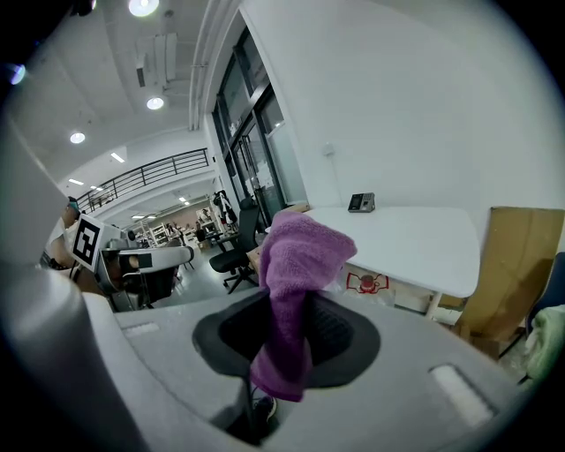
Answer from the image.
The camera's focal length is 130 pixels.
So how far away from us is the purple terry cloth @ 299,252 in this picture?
0.3 feet
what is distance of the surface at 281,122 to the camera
5.8 feet
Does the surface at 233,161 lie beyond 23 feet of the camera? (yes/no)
no
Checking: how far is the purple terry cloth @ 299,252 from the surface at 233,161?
13.2 feet
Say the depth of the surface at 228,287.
5.7 feet
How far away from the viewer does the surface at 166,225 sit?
13.2 feet
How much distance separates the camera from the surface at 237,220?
13.6 feet
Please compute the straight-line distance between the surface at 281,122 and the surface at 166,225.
16.8 feet
